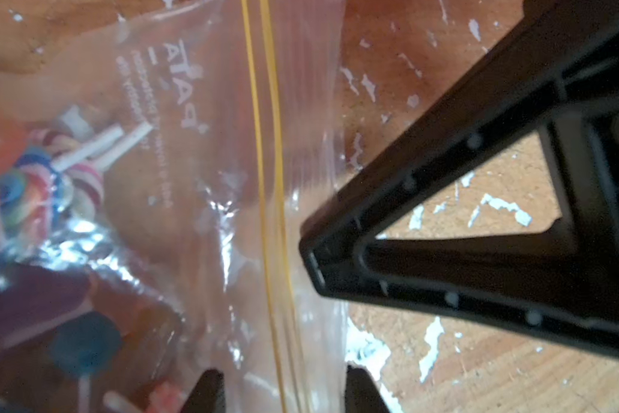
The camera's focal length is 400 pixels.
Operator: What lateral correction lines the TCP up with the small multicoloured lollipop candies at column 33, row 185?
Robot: 0.059m left, more or less.
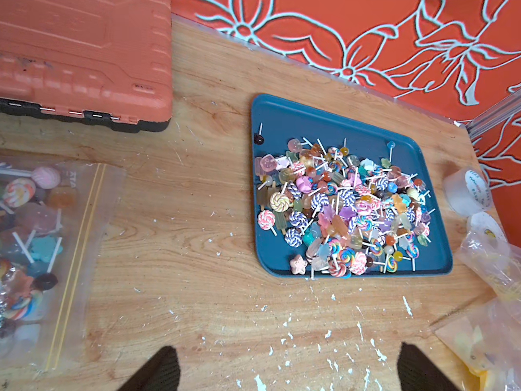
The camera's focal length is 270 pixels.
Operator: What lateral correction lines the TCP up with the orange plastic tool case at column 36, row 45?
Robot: 0.237m left, more or less.
